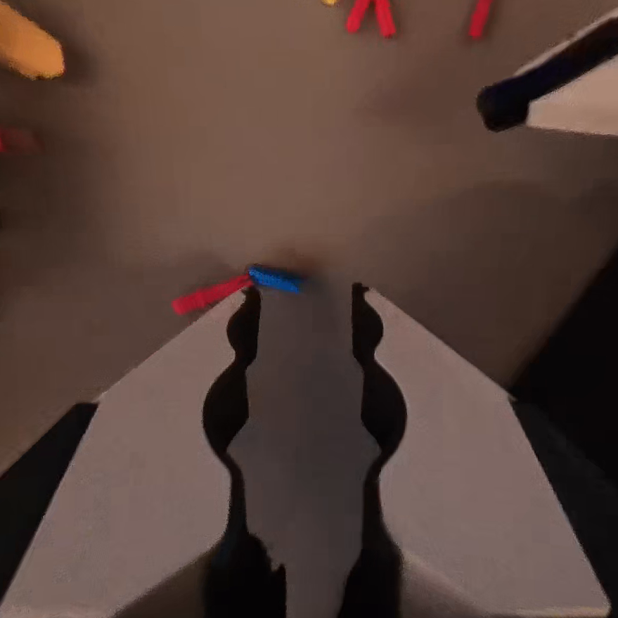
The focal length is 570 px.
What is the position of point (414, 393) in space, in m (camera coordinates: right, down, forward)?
(0.018, 0.015, 0.096)

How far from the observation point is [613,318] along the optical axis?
18.5cm

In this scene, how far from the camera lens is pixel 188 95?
0.580 ft

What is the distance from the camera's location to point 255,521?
160 mm

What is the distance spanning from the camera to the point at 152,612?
6.3 centimetres

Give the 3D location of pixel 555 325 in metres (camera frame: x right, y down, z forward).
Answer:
(0.084, 0.007, 0.194)

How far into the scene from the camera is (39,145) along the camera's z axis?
16.4cm

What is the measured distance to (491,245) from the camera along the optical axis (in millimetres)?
193

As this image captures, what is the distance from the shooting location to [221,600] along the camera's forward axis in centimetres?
7.2

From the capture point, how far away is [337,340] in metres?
0.175

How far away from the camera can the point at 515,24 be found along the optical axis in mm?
210
